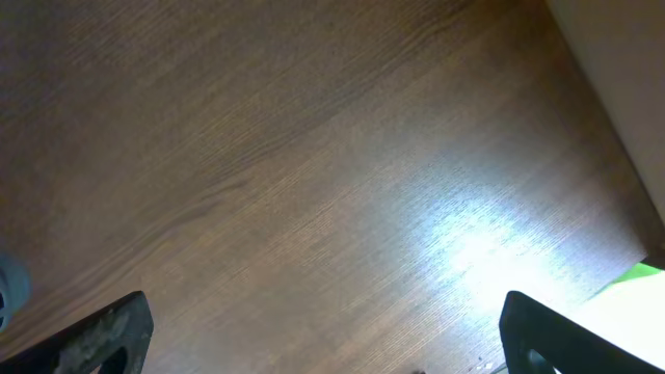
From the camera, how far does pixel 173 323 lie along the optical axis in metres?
0.373

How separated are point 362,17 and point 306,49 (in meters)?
0.067

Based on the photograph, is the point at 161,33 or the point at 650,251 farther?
the point at 650,251

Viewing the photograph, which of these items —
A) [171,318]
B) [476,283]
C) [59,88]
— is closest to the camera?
[59,88]

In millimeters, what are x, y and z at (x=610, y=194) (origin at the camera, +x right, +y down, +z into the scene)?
(349, 11, 414)

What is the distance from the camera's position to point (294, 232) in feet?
1.224

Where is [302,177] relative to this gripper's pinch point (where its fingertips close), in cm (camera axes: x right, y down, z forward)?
(-2.8, -4.4, 27.0)

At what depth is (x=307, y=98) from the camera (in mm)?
352

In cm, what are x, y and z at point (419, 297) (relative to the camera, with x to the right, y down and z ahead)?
(10.7, 13.4, 40.2)

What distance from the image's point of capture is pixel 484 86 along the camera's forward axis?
37.4 cm

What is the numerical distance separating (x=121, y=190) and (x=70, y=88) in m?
0.108

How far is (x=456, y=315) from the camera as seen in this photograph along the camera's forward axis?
16.22 inches

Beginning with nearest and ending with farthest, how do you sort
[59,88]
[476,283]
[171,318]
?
[59,88], [171,318], [476,283]

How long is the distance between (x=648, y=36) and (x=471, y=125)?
167 millimetres

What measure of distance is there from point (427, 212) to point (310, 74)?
0.201m

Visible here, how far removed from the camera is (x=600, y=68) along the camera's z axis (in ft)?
1.212

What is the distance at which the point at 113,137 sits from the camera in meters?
0.336

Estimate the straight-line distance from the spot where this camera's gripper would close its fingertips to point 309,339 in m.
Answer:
0.334

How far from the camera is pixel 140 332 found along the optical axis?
0.089 meters

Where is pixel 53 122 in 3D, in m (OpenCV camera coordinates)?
(-0.271, -0.063, 0.327)

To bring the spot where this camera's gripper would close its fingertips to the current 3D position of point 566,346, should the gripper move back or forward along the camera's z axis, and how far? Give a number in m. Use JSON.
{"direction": "back", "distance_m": 0.025}

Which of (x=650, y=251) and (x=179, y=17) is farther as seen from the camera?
(x=650, y=251)

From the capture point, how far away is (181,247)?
0.361 metres

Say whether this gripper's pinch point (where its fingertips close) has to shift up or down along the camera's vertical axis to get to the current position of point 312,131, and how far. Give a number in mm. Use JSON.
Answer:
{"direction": "up", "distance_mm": 93}

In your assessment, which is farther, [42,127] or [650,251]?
[650,251]

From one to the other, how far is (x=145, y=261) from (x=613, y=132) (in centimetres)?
55.9

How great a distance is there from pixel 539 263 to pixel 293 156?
33.1 centimetres
